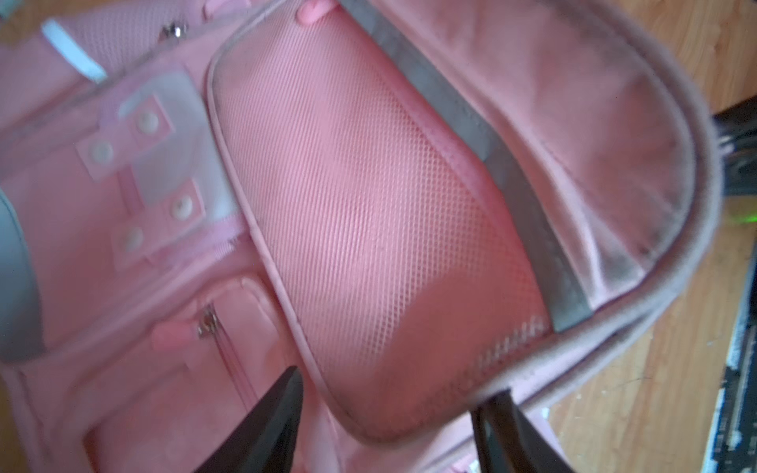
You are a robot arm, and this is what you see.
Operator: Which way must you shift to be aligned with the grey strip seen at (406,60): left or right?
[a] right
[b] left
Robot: a
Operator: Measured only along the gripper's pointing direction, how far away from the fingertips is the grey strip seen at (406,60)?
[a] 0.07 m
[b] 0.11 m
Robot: a
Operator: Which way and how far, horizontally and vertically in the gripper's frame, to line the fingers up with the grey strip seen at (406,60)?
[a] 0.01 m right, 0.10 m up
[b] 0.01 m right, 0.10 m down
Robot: a
